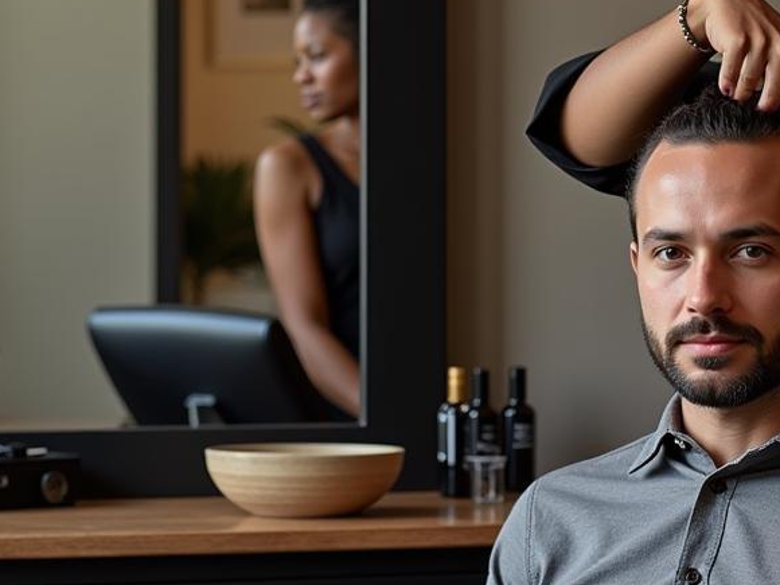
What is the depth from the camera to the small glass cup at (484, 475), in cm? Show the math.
Edge pixels: (486, 453), (486, 504)
Real span parallel to the image plane ≈ 7.5 cm
Span in the image = 504 - 453 = 51 px
Focal length ≈ 1890 px
Distance = focal length · real span / span in the image = 1890 · 7.5 / 51 = 277.9 cm
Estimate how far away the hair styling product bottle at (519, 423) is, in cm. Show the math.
Edge pixels: (518, 365), (518, 495)
Real span parallel to the image plane ≈ 19.7 cm
Span in the image = 495 - 365 = 130 px
Distance = focal length · real span / span in the image = 1890 · 19.7 / 130 = 286.4 cm
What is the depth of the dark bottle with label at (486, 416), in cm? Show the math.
Edge pixels: (484, 368), (484, 455)
Real span parallel to the image plane ≈ 13.1 cm
Span in the image = 455 - 368 = 87 px
Distance = focal length · real span / span in the image = 1890 · 13.1 / 87 = 284.6 cm
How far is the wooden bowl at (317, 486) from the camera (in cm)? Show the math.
Edge pixels: (205, 467), (403, 467)
Real span parallel to the image plane ≈ 27.4 cm
Span in the image = 403 - 205 = 198 px
Distance = focal length · real span / span in the image = 1890 · 27.4 / 198 = 261.5 cm
